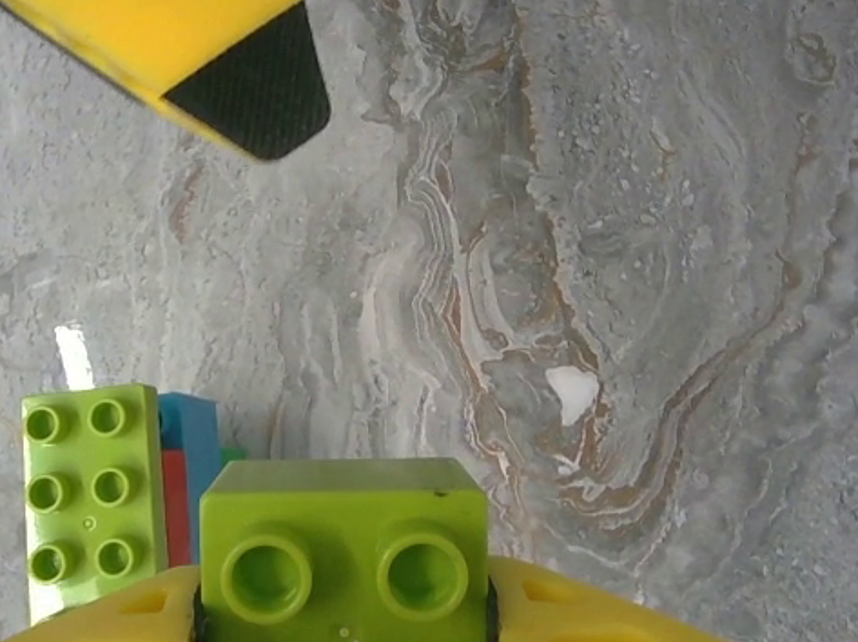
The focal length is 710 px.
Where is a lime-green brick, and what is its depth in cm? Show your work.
Position in the image: (345, 581)
Edges: (206, 614), (485, 612)
Apparent size = sqrt((485 - 206)**2 + (614 - 612)**2) = 279 px
Physical size ~ 3.0 cm
Depth = focal length * physical size / apparent size = 710 * 3.0 / 279 = 7.6 cm
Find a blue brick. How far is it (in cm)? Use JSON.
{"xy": [189, 418], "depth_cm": 20.9}
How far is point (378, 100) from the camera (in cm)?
28.7
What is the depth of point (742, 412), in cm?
25.4
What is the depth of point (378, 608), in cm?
7.5
